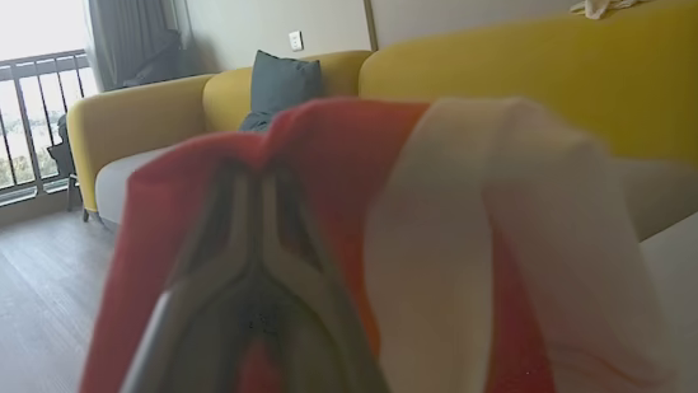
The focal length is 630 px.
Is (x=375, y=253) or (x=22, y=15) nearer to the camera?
(x=375, y=253)

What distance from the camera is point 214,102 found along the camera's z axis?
2.64 m

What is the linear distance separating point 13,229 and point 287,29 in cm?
167.9

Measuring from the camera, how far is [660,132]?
1324mm

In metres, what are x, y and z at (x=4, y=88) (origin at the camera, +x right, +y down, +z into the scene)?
(-1.834, -0.560, 3.085)

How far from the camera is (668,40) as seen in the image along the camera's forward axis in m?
1.27

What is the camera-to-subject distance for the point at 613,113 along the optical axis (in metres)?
1.39

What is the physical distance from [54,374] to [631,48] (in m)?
1.50

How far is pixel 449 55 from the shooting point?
1.70 m

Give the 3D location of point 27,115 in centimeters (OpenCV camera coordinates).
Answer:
(-174.0, -42.6, 317.2)

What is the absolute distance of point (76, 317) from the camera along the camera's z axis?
1815 millimetres

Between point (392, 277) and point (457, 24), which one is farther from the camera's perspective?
point (457, 24)

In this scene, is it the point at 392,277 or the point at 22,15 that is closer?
the point at 392,277

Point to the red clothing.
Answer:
(155, 262)

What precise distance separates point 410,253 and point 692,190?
1.24 m

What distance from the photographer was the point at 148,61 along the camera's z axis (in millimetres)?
3253

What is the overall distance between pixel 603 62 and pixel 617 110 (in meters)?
0.10

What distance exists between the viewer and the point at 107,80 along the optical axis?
3.30m
